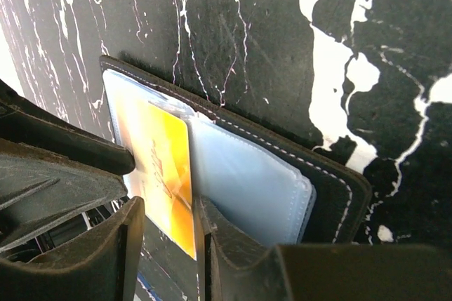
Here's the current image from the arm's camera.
Input: Suppose a toy car drives from the tan credit card seen at 153,131 straight to the photo's left side. Does it have to cross the middle of the photo?
Output: No.
Input: If the two vertical halves of the frame changed places, would the part of the card holder seen at 343,187 be found to the right of the centre line?
Output: No.
